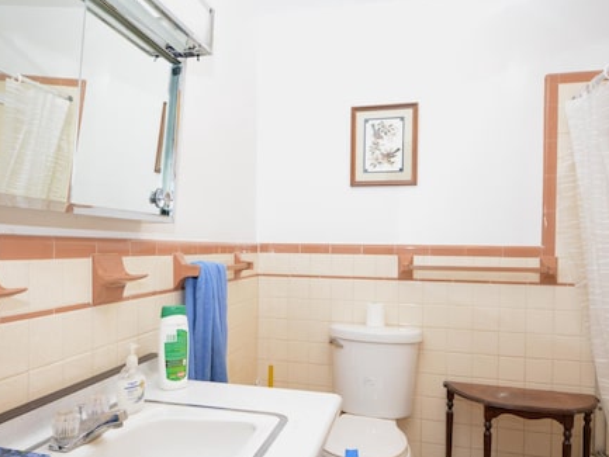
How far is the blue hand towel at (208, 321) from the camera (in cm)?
150.8
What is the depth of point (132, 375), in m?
1.055
